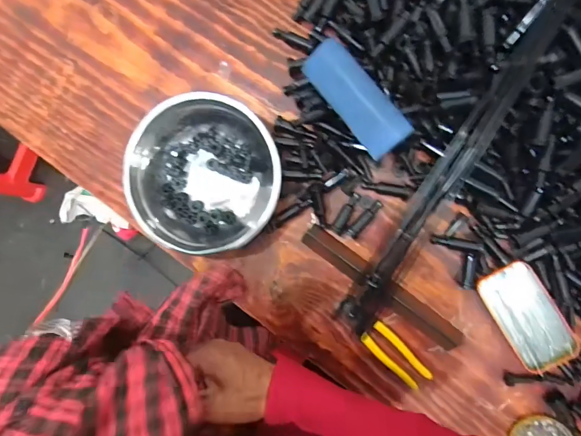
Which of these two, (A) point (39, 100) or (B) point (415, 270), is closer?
(B) point (415, 270)

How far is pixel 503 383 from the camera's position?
53.8cm

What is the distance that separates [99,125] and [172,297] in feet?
1.28

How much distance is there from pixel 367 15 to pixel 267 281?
40.5 centimetres

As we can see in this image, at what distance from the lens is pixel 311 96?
0.54 m

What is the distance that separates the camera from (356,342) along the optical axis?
0.55 m

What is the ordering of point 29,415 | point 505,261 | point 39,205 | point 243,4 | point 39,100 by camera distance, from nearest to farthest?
point 29,415 < point 505,261 < point 243,4 < point 39,100 < point 39,205

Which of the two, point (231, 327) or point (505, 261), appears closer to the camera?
point (505, 261)

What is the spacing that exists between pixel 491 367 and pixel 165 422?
1.573ft

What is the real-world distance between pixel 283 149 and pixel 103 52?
1.130 feet

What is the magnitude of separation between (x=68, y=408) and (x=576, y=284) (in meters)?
0.59

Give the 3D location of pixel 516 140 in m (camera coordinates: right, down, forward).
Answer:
(0.290, -0.100, 0.477)

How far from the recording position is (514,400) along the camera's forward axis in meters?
0.55

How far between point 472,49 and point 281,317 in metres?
0.45

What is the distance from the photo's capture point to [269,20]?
1.830ft

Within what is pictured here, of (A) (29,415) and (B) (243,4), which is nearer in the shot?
(A) (29,415)

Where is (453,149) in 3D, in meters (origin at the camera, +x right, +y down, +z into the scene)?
(0.206, -0.087, 0.472)

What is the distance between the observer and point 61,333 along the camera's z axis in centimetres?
27.5

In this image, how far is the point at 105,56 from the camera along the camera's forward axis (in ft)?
2.02

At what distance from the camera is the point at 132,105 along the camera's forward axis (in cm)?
60.1

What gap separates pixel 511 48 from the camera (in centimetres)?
45.4

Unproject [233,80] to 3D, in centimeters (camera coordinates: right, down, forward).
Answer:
(-8.7, -20.9, 56.8)

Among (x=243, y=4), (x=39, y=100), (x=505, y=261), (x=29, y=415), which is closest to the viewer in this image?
(x=29, y=415)
